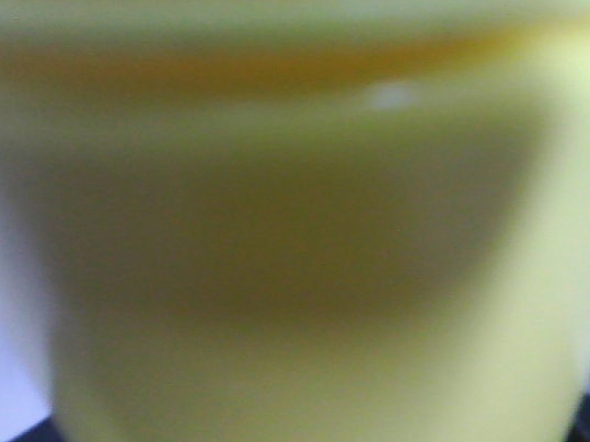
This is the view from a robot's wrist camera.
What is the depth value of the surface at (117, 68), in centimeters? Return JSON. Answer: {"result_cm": 14.6}
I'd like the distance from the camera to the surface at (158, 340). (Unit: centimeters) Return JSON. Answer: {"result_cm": 8.3}
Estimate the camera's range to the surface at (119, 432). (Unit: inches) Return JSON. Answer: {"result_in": 2.7}
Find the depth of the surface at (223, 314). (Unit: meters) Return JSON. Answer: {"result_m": 0.089}
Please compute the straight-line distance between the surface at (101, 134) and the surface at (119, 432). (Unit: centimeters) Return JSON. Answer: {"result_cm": 8.1}
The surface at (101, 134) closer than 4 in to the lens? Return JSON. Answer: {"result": false}
